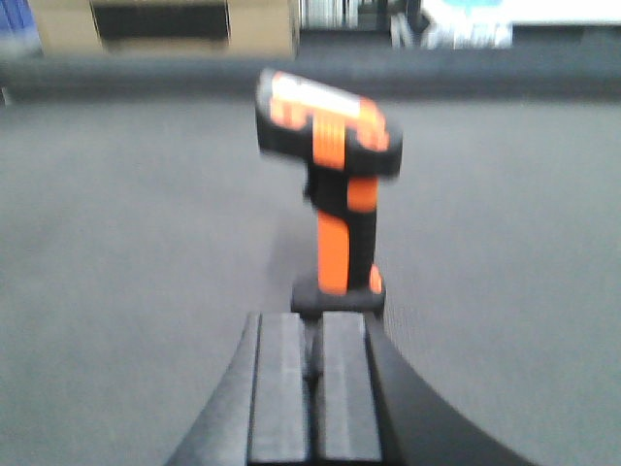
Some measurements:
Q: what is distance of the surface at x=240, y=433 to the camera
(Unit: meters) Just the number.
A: 0.077
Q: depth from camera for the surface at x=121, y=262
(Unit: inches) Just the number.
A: 18.2
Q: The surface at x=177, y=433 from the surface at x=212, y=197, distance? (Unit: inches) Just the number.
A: 12.5
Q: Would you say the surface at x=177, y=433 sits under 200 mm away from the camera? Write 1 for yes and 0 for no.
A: 0
